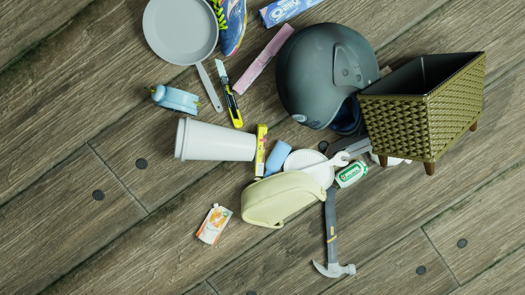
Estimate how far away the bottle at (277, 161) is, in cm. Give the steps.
Edges: (285, 142), (265, 177)
Real size across the view ≈ 12.3 cm
Size in the image = √((285 - 265)² + (177 - 142)²) = 40 px
Focal length ≈ 380 px
Distance = focal length × real size / size in the image = 380 × 12.3 / 40 = 116.8 cm
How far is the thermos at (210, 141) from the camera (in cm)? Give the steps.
Edges: (175, 137), (256, 148)
Real size across the view ≈ 23.3 cm
Size in the image = √((256 - 175)² + (148 - 137)²) = 82 px
Distance = focal length × real size / size in the image = 380 × 23.3 / 82 = 108.0 cm
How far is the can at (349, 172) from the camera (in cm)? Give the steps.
Edges: (337, 183), (365, 163)
Real size across the view ≈ 10.6 cm
Size in the image = √((365 - 337)² + (183 - 163)²) = 34 px
Distance = focal length × real size / size in the image = 380 × 10.6 / 34 = 118.5 cm
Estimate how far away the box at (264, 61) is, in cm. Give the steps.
Edges: (290, 26), (236, 92)
Real size across the view ≈ 24.1 cm
Size in the image = √((290 - 236)² + (92 - 26)²) = 85 px
Distance = focal length × real size / size in the image = 380 × 24.1 / 85 = 107.7 cm
